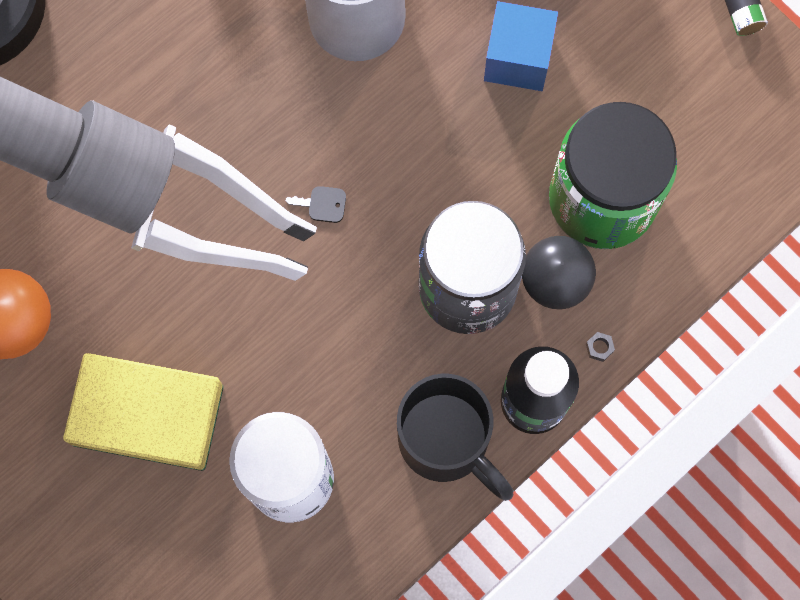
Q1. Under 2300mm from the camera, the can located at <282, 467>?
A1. Yes

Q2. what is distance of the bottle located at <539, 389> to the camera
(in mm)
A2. 1040

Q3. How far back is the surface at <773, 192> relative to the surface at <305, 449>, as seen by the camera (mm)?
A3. 167

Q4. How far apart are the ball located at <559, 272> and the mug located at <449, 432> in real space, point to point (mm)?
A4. 149

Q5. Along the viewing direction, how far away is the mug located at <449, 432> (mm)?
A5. 1150

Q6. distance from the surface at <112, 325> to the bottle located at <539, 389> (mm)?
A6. 352

